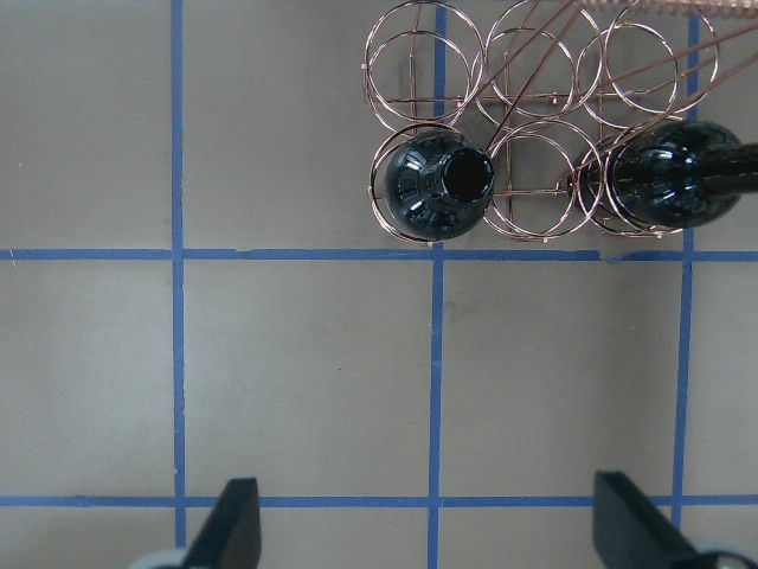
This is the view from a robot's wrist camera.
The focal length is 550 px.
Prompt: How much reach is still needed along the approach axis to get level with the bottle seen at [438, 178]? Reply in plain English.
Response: Roughly 4.6 inches.

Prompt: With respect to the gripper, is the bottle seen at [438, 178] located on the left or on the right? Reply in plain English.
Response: I'm going with right.

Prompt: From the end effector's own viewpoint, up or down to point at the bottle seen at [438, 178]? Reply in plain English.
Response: Up in the wrist-cam view.

